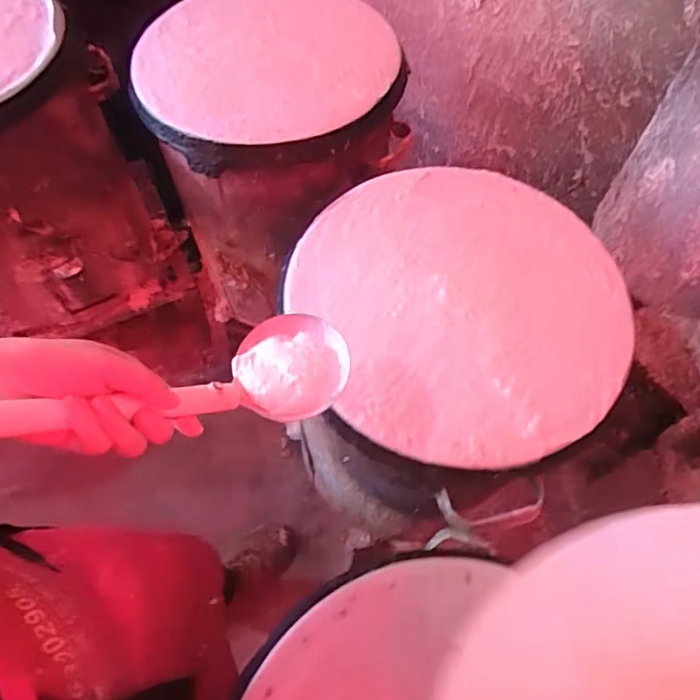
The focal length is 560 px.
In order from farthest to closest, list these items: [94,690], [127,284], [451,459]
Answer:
[127,284], [451,459], [94,690]

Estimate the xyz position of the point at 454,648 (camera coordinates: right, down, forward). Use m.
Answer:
(0.077, 0.218, 0.416)

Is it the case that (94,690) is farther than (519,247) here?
No

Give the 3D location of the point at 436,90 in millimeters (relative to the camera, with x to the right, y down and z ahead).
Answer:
(202, -609, 1294)

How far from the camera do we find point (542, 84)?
1.140 meters

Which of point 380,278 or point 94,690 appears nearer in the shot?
point 94,690

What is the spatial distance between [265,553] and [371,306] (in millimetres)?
821

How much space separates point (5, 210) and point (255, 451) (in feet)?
2.289

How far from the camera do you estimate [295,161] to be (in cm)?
72.6

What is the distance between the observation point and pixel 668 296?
0.892 metres

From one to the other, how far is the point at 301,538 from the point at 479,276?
0.888m

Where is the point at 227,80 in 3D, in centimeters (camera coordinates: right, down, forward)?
(-17.4, -38.4, 78.3)

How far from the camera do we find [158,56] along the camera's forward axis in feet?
2.580

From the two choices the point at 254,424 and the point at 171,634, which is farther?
the point at 254,424

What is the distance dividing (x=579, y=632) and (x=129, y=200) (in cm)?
91.6

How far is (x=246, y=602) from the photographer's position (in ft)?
3.786

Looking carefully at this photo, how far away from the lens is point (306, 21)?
0.807 meters

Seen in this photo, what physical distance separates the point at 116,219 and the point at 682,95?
0.912m

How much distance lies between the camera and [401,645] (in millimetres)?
470

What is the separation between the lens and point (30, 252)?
0.948 m

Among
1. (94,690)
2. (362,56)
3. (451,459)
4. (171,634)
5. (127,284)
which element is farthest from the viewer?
(127,284)

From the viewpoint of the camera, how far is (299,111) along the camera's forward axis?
711 mm

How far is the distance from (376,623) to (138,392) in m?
0.282
